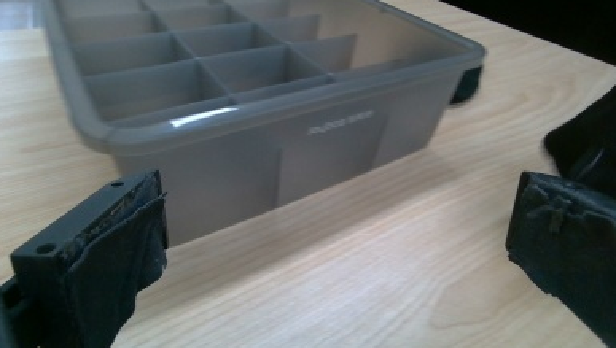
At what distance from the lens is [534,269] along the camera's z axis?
0.082 meters

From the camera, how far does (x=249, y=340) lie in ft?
0.484

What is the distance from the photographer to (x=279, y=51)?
272mm

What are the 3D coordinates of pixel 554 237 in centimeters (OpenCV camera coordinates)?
(5.3, 1.4, 7.5)

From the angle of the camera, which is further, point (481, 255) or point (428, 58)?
point (428, 58)

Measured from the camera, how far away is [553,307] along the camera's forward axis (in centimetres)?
17.5

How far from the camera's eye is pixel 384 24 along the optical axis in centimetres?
27.8

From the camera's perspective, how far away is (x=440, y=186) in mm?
237

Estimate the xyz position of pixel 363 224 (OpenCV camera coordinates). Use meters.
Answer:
(0.033, 0.030, 0.204)

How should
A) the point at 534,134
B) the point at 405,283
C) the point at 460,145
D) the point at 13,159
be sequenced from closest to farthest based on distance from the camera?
the point at 405,283 < the point at 13,159 < the point at 460,145 < the point at 534,134

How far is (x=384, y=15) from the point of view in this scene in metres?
0.276

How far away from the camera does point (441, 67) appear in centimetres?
19.8

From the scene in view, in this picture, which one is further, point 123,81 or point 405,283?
point 123,81

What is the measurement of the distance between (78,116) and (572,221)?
0.507 ft

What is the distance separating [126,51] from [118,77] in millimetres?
58

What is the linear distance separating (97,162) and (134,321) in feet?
0.399

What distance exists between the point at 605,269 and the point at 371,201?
0.156 metres
